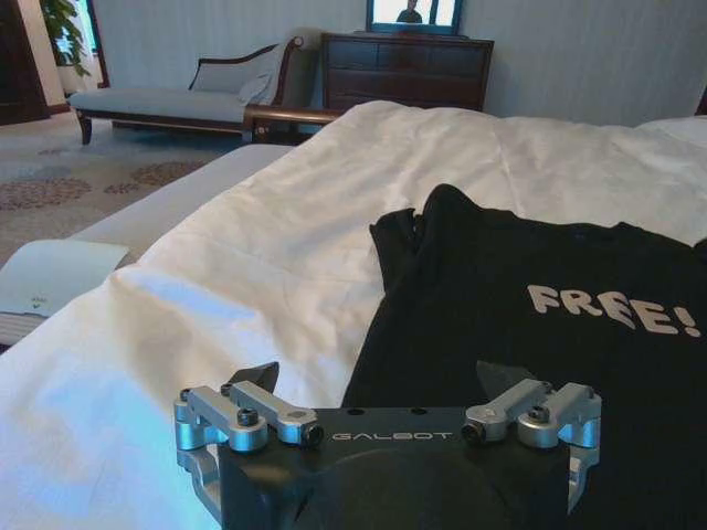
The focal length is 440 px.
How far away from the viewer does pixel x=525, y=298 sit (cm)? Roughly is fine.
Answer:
48 centimeters.
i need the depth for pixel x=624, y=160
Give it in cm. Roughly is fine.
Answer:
105 centimeters.
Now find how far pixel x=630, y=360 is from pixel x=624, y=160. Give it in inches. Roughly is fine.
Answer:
33 inches.
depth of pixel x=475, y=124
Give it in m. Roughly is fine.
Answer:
1.33 meters.
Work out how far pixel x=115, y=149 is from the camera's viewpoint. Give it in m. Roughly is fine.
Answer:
3.36 meters.
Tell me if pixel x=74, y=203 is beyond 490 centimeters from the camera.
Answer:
Nope.
